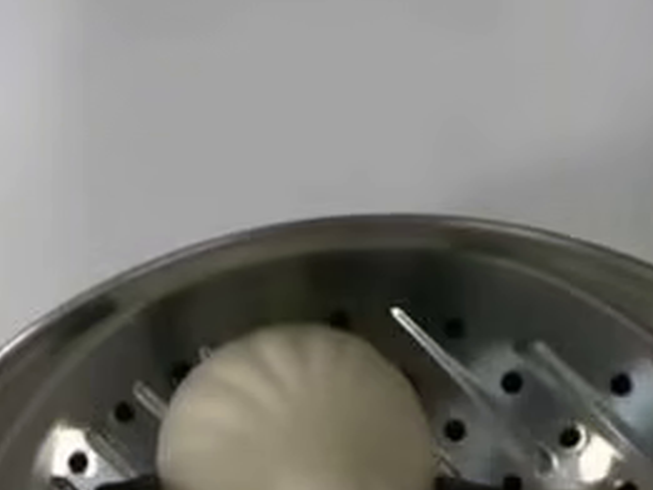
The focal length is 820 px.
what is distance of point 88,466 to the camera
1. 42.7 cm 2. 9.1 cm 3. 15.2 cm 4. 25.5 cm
4. 25.5 cm
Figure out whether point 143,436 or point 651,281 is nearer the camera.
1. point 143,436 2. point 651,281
2. point 651,281
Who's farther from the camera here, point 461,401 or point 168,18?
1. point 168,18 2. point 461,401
1. point 168,18
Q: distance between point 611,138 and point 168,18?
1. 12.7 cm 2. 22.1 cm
2. 22.1 cm
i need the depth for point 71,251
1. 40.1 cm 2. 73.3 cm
1. 40.1 cm
